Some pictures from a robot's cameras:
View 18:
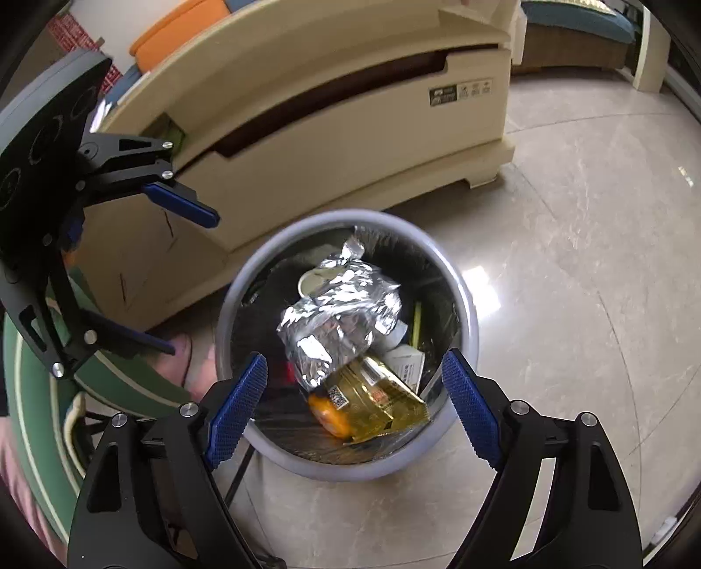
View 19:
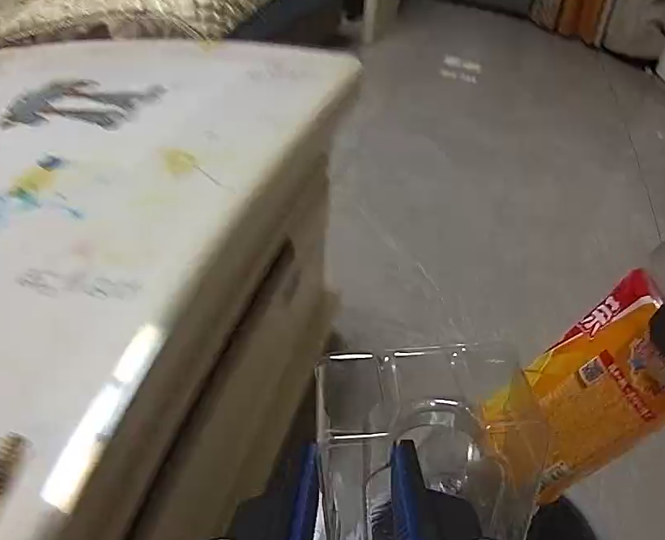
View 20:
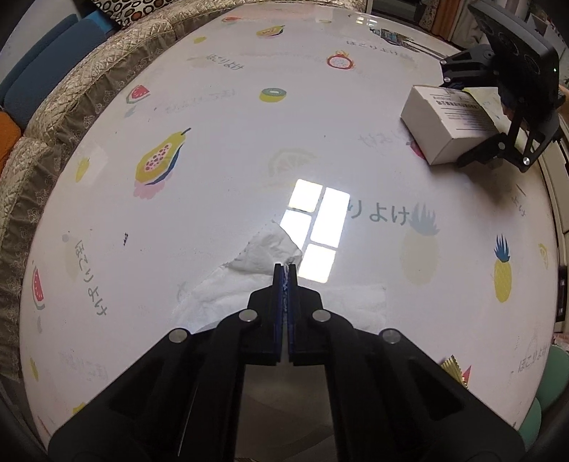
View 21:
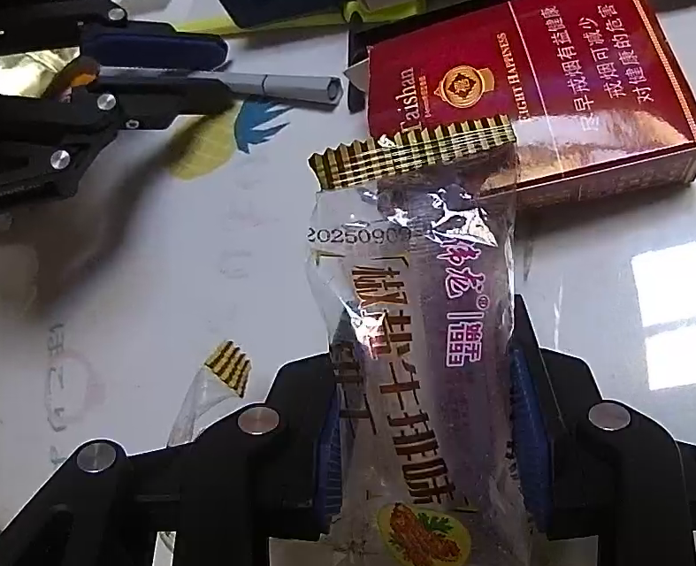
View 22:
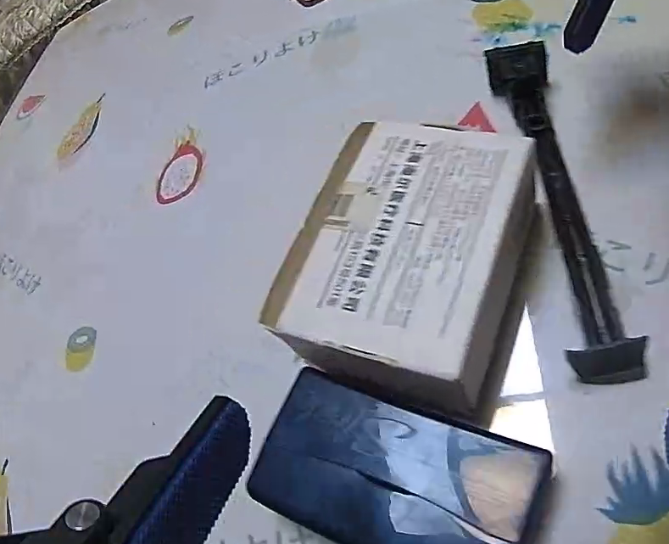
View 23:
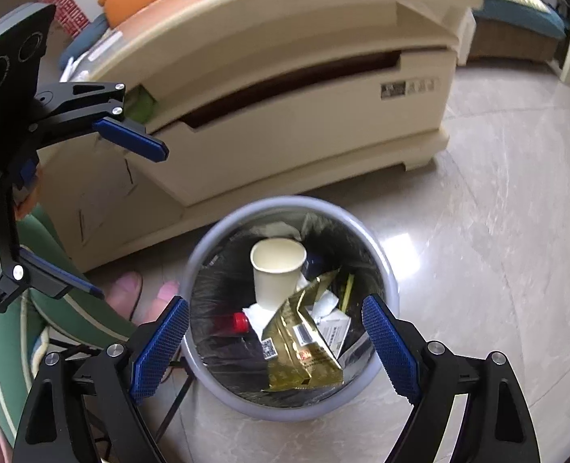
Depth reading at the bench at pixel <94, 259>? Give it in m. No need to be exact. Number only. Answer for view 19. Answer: 0.26
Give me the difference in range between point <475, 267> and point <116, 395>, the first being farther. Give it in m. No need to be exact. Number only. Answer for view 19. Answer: 0.71
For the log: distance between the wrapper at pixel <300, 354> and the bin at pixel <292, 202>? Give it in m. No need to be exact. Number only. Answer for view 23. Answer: 0.16
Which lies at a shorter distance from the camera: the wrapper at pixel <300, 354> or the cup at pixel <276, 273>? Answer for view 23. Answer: wrapper
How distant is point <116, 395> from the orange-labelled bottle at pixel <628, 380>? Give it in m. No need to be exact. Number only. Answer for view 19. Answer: 0.21
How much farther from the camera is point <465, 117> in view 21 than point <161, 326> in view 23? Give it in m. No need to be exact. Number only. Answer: 0.03
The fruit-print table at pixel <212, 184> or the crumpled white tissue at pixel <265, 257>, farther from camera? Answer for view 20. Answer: fruit-print table
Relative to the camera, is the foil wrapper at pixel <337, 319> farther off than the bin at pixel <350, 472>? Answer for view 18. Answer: Yep
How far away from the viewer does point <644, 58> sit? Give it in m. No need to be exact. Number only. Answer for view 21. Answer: 0.10
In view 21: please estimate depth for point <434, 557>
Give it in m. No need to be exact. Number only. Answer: 0.09
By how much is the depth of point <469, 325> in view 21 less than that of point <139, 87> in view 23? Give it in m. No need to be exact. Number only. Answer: 0.19
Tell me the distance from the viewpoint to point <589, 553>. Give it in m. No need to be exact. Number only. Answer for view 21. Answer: 0.10
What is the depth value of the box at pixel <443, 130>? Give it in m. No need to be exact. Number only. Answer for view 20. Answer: 0.12
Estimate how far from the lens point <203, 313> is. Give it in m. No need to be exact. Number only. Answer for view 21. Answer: 0.18
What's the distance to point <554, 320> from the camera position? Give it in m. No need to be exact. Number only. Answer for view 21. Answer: 0.12
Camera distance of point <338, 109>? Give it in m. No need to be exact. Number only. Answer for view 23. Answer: 0.34
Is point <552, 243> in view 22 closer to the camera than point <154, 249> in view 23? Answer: Yep
